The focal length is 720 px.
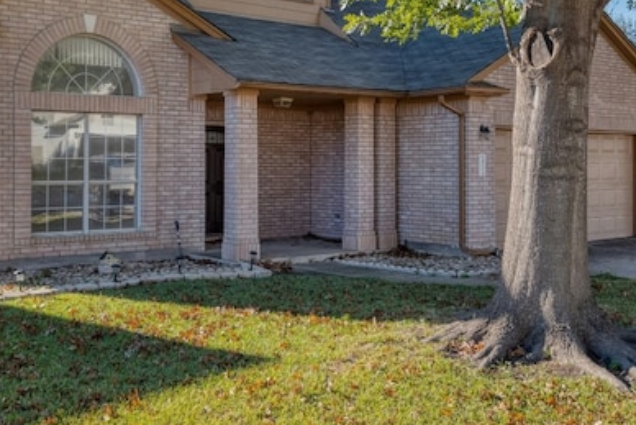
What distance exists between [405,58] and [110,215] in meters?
7.34

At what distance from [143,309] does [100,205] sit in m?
3.77

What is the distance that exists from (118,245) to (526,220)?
7.17m

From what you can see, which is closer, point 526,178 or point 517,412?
point 517,412

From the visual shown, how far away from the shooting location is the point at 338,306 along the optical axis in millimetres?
8995

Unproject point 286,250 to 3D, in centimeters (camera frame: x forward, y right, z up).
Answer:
(1408, -63, -72)

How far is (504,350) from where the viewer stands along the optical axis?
673 centimetres

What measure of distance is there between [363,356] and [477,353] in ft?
3.40

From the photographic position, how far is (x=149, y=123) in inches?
474

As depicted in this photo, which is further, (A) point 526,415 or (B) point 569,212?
(B) point 569,212

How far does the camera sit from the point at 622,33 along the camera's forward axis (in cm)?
1590

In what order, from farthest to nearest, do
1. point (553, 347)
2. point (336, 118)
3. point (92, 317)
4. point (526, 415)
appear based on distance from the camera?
1. point (336, 118)
2. point (92, 317)
3. point (553, 347)
4. point (526, 415)

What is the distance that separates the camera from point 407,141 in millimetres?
14446

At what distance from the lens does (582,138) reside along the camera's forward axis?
7.05 metres

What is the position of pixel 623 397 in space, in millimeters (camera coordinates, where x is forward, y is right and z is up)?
(5981, 2404, -1451)

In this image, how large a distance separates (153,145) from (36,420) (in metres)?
7.43

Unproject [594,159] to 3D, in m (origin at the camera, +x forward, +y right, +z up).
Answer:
(16.45, 6.13, 1.19)

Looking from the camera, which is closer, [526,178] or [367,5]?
[526,178]

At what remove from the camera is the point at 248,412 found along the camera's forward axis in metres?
5.38

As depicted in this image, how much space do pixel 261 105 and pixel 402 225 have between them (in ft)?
12.8

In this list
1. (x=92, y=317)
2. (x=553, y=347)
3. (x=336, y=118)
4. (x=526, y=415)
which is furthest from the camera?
(x=336, y=118)

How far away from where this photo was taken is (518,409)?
5.64 m

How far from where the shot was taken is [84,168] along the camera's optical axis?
11524 millimetres
